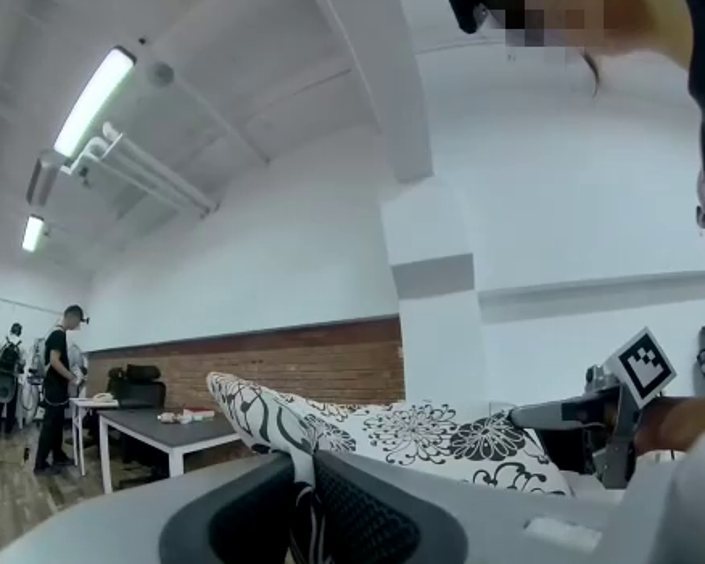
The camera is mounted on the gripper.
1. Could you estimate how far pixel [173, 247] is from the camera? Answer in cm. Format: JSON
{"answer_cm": 244.6}
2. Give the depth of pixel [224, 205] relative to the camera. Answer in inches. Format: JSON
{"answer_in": 91.1}
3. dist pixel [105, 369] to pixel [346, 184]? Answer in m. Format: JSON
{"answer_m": 4.395}
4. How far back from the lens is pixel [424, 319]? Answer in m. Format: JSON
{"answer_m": 1.306}
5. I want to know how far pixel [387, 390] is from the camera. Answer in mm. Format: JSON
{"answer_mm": 1403}
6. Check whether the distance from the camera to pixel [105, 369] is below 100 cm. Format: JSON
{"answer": false}
